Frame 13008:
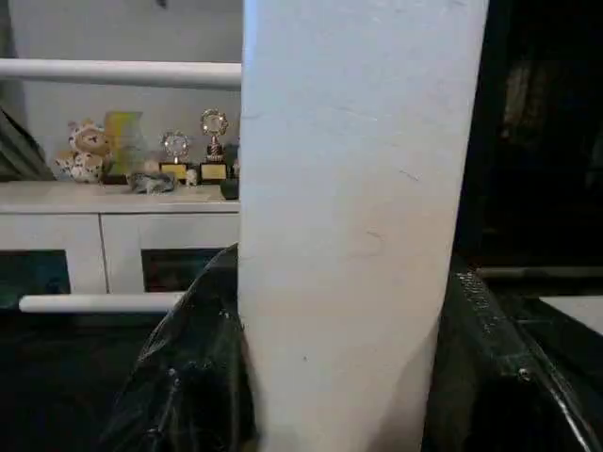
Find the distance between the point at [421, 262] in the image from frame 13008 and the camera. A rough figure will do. around 8 centimeters
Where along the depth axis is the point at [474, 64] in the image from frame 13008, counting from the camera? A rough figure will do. around 7 centimeters
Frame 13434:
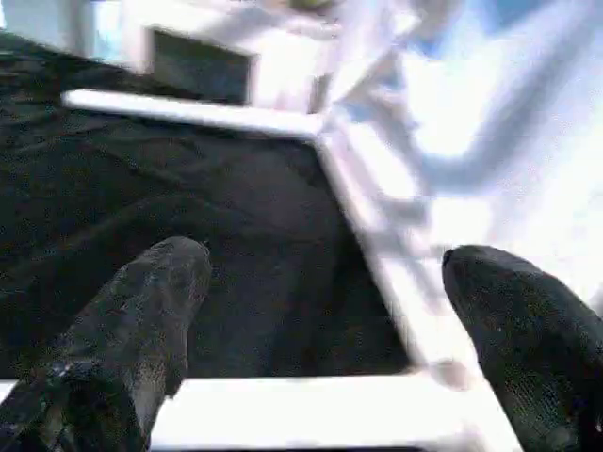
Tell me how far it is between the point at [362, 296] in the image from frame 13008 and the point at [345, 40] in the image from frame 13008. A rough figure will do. around 5 centimeters
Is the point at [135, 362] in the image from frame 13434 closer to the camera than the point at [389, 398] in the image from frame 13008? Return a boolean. true
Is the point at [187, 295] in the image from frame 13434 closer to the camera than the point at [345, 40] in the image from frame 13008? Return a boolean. false
